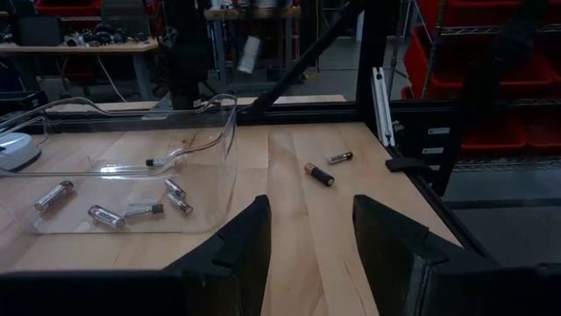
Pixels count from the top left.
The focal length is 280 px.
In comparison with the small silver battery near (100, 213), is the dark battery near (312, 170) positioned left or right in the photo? Right
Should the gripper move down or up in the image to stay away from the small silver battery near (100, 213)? Up
